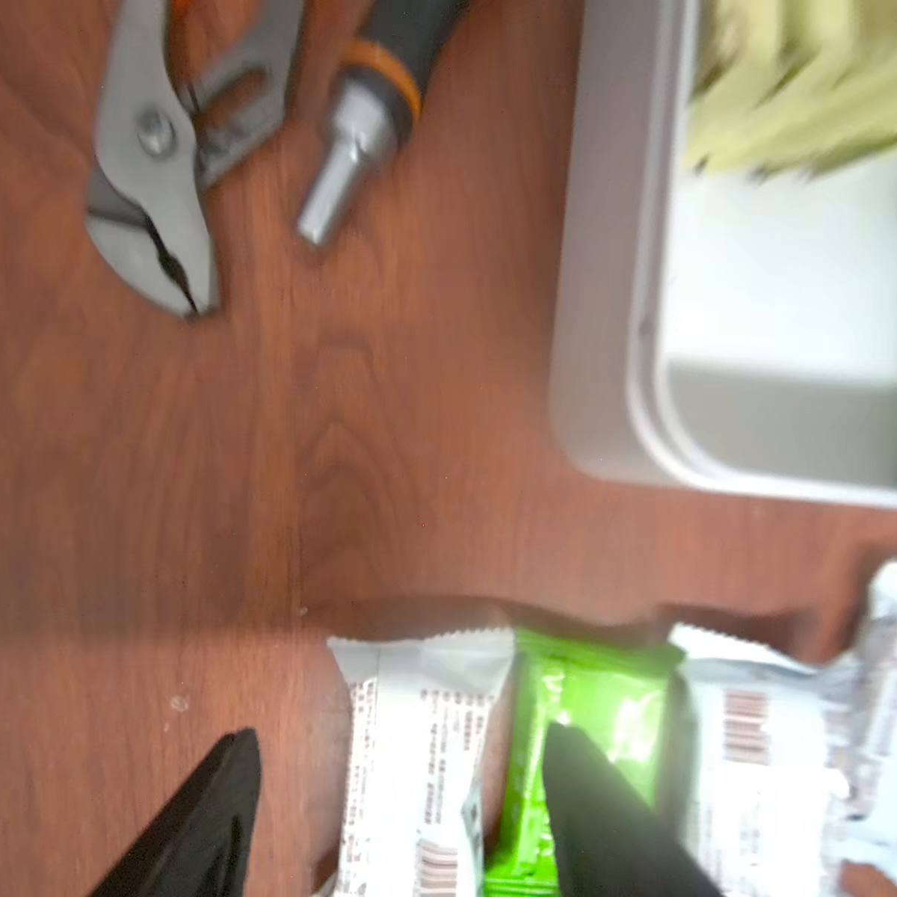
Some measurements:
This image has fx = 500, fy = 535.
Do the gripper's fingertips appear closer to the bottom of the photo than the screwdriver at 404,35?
yes
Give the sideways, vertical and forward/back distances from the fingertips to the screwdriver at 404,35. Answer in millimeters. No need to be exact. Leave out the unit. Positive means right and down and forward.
-1, -120, 97
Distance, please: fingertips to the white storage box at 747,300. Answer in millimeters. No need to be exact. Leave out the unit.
156
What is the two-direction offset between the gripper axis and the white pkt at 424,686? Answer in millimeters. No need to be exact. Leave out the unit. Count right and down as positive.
4, 29
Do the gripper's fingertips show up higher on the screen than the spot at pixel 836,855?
yes
